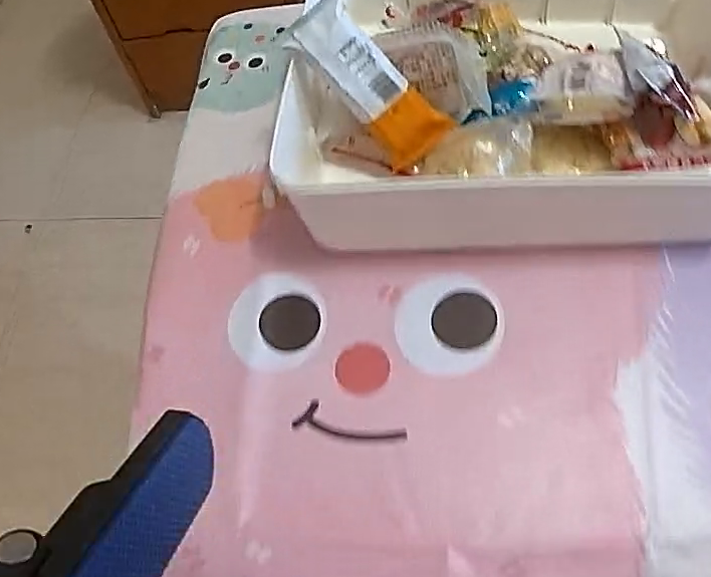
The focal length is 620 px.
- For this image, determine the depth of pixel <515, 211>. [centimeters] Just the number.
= 34.1
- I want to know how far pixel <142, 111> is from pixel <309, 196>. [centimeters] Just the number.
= 129.3
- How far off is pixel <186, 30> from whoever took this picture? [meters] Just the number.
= 1.169
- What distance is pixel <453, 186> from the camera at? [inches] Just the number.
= 12.7
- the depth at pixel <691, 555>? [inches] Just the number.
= 11.3
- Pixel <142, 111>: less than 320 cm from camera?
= yes
